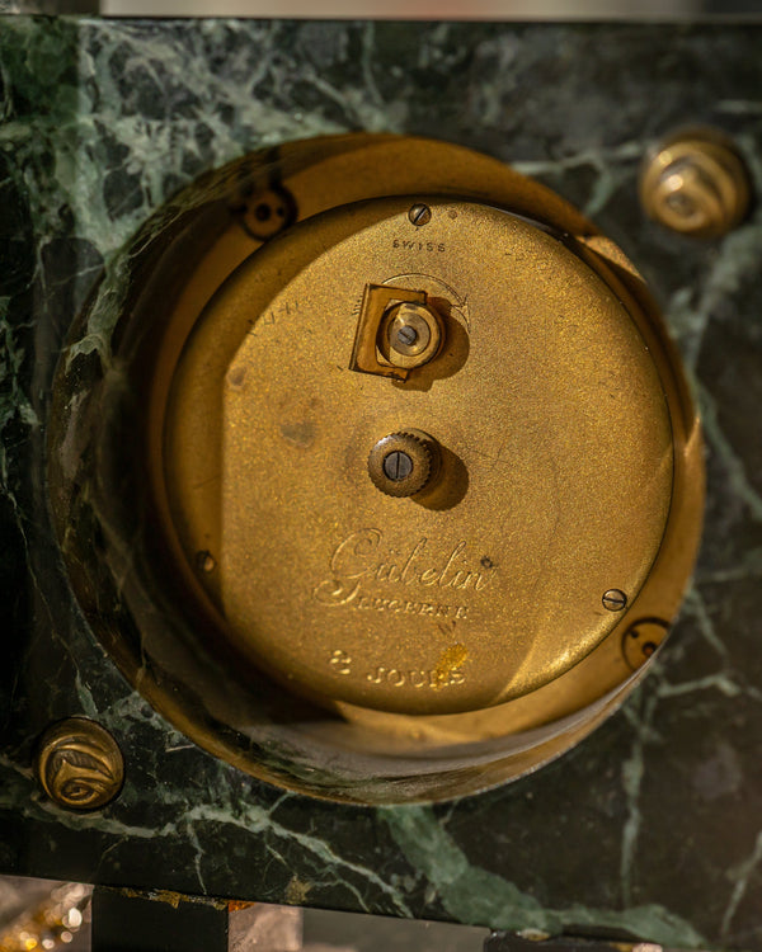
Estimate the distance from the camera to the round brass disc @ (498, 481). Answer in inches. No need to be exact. 7
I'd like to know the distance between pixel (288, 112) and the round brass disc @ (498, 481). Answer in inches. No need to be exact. 2
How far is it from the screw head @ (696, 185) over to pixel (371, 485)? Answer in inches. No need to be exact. 2
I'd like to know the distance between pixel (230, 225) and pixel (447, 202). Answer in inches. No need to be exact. 1
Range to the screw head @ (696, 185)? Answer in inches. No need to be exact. 6
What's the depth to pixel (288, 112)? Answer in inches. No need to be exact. 7
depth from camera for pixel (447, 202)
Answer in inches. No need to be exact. 7
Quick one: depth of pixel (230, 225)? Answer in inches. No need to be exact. 7
